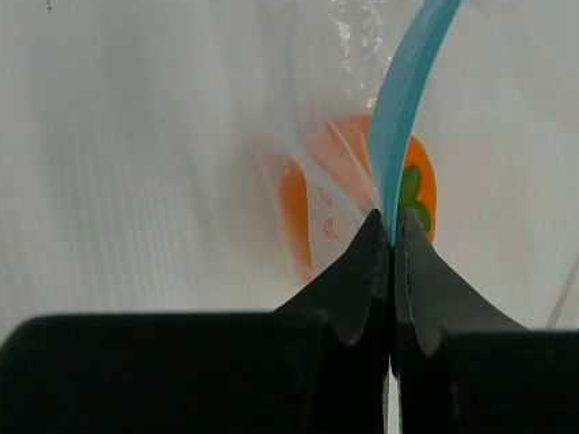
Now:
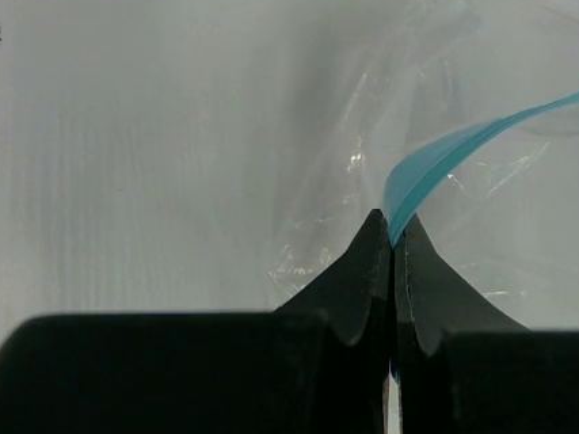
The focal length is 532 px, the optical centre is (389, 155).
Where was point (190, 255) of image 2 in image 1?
[225, 170]
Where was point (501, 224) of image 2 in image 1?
[495, 128]
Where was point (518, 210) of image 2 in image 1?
[511, 114]
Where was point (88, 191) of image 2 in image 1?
[137, 124]
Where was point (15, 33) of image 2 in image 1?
[61, 1]
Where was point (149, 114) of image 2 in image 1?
[176, 57]
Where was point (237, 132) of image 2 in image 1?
[250, 65]
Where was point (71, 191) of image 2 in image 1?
[123, 125]
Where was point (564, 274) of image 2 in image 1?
[561, 168]
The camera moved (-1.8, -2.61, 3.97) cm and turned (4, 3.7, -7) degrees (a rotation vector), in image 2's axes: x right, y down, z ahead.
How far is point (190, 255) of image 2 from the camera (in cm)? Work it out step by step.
Same point in image 1: (225, 170)
Lens distortion: small
Corrected for the turn = (225, 170) rotated by (-4, -3.7, 7) degrees = (183, 185)
Disparity in y = 185 - 255 = -70 px
Pixels from centre = 185 - 155 = 30 px
Depth = (focal length * move down - pixels from centre * move ahead) / disparity = (532 * (-2.61) - 30 * 3.97) / (-70) = (-1388.52 - 119.1) / (-70) = -1507.62 / (-70) = 21.5 cm
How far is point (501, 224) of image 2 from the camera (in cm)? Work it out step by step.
Same point in image 1: (495, 128)
Lens distortion: small
Corrected for the turn = (495, 128) rotated by (-4, -3.7, 7) degrees = (460, 176)
Disparity in y = 176 - 224 = -48 px
Pixels from centre = 176 - 155 = 21 px
Depth = (focal length * move down - pixels from centre * move ahead) / disparity = (532 * (-2.61) - 21 * 3.97) / (-48) = (-1388.52 - 83.37) / (-48) = -1471.89 / (-48) = 30.7 cm
